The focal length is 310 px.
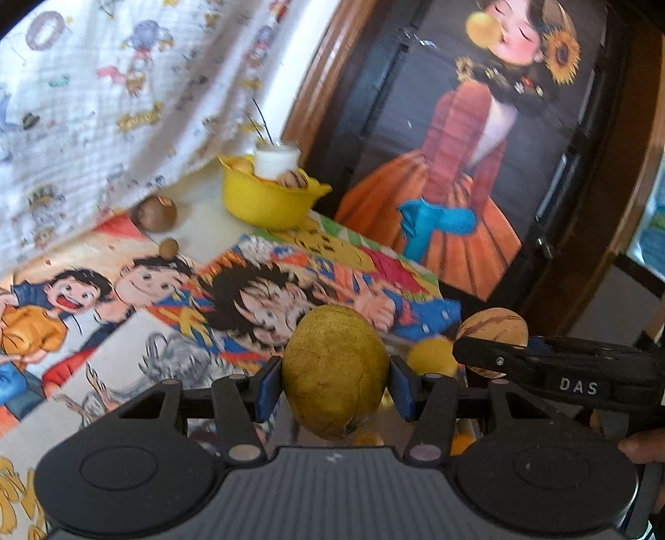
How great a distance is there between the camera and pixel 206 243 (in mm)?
430

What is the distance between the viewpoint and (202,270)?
365 millimetres

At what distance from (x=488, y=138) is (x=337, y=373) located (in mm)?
919

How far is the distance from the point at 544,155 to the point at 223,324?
101.0 cm

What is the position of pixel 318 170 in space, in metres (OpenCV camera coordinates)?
(-0.046, -0.349, 0.864)

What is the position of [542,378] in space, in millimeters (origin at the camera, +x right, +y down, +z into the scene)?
(112, 48, 134)

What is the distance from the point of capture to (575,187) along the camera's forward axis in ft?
2.528

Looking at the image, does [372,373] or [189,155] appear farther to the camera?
[189,155]

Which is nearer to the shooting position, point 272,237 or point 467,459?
point 467,459

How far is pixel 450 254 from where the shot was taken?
931mm

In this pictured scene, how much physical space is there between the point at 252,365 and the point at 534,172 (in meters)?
0.974

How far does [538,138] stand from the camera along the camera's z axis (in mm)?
725

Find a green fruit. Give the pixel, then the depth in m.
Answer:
(336, 370), 0.117 m

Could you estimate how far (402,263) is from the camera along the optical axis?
2.194 feet

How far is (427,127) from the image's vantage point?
0.770 meters

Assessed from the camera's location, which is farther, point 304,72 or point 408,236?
point 408,236

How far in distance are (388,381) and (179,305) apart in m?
0.248

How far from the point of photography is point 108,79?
0.174m
